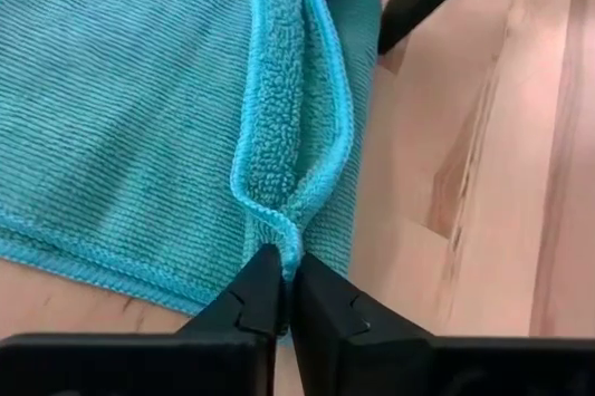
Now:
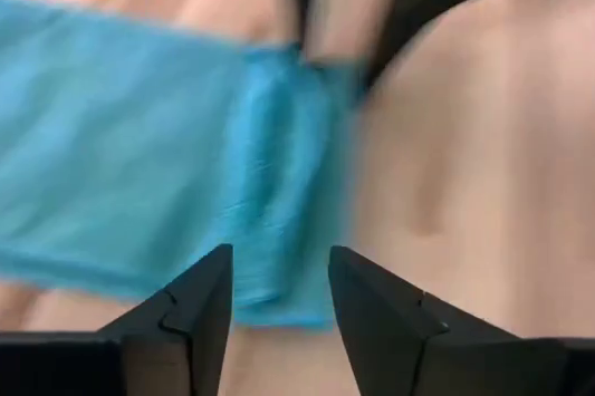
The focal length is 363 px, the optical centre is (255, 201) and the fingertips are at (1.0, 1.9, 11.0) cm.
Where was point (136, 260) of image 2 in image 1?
[30, 206]
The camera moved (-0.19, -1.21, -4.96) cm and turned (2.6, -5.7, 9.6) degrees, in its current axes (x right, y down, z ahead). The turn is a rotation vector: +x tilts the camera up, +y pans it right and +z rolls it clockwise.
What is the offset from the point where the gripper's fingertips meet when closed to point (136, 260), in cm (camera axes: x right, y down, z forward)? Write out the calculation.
Same point in image 1: (30, 206)
Lens distortion: small
Corrected for the turn = (30, 206) rotated by (-2.6, 5.7, -9.6) degrees = (81, 254)
Parallax in x = 81 − 136 = -55 px
Pixels from centre = 81 − 255 = -174 px
Depth = (focal length × move right − pixels from centre × move ahead) / parallax = (363 × (-0.19) − (-174) × (-4.96)) / (-55) = (-68.97 − 863.04) / (-55) = -932.01 / (-55) = 16.9 cm
Right of the camera = (x − centre x) × depth / focal length = (136 − 255) × 16.9 / 363 = -5.5 cm
Down from the camera = (y − centre y) × depth / focal length = (260 − 201) × 16.9 / 363 = 2.7 cm
Offset = (right, down, depth) − fingertips = (-5.5, 2.7, 16.9) − (1.0, 1.9, 11.0) = (-6.5, 0.8, 5.9) cm
Would the fingertips close on that exact spot? no
